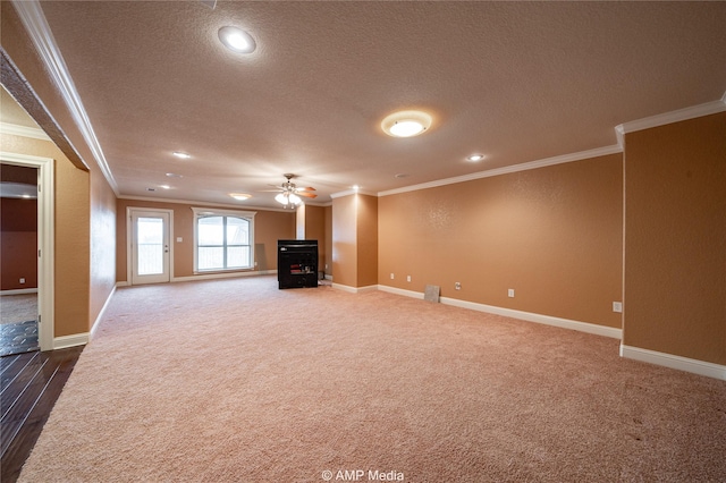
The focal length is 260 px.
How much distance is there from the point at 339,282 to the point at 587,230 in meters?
4.86

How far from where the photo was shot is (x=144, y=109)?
236 cm

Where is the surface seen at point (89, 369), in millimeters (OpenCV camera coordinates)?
(-2577, 1201, 2465)

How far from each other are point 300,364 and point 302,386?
401mm

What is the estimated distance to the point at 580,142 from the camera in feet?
10.3

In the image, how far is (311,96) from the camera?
7.06 feet

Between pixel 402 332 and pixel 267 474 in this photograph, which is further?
pixel 402 332

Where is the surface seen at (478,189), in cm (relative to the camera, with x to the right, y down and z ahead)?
(203, -91, 461)

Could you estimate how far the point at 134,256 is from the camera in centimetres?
691

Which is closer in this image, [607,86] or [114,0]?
[114,0]

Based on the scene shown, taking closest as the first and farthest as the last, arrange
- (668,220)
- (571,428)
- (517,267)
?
(571,428)
(668,220)
(517,267)

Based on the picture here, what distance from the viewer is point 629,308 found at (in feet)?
8.90

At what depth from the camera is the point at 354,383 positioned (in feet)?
7.34

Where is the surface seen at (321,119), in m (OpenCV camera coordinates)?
(-0.40, -1.19, 2.55)

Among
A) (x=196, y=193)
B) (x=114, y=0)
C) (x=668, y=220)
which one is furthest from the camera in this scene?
(x=196, y=193)

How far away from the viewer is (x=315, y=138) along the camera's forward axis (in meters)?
3.02

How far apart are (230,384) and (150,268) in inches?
272

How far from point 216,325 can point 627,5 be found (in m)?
4.82

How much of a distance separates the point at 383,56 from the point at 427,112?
33.8 inches

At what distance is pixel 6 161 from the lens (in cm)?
261

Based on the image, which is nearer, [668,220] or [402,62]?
[402,62]

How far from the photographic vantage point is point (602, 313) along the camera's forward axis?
339 centimetres

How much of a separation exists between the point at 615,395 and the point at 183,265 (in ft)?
30.0
